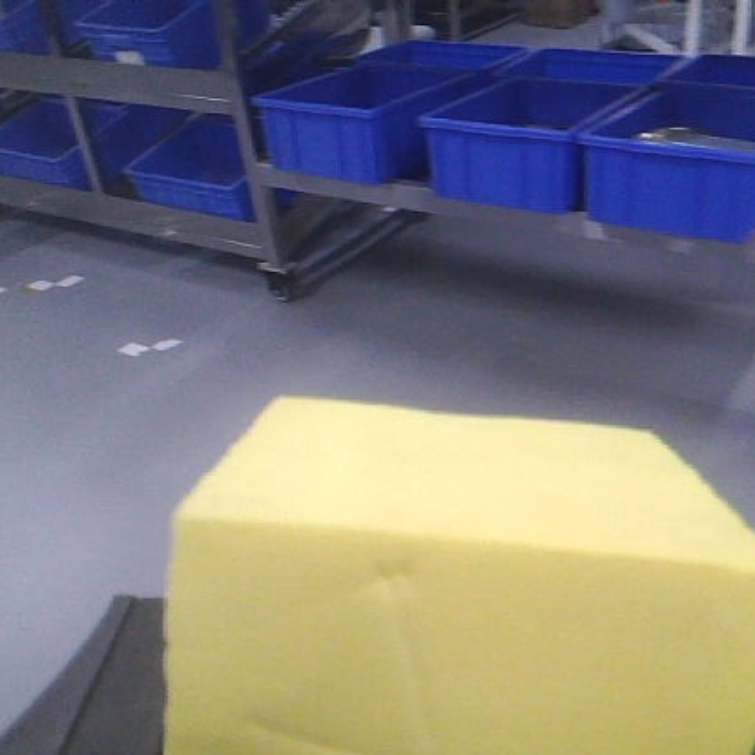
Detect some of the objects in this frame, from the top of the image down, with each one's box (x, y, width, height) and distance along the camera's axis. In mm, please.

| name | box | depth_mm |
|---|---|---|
| blue plastic bin | [357, 40, 170, 31] | 2385 |
| blue plastic bin | [498, 47, 184, 39] | 2176 |
| blue plastic bin | [253, 64, 225, 118] | 1963 |
| blue plastic bin | [421, 80, 215, 132] | 1793 |
| blue plastic bin | [126, 117, 127, 104] | 2714 |

